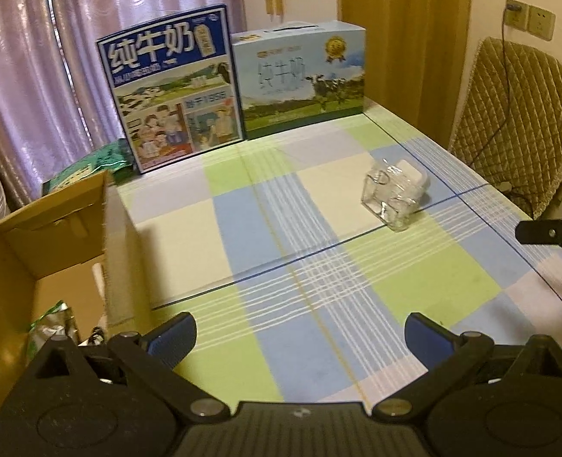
Compare the depth of point column 181, row 8 and point column 451, row 162; which is closer to the camera?
=> Point column 451, row 162.
If I drew a straight line from point column 451, row 162 to point column 411, row 359, how long would it be?
=> 40 cm.
Could you estimate how far point column 411, row 359 is from the camera?
=> 29 cm.
Quick one: depth of point column 496, row 163?
=> 83 cm.
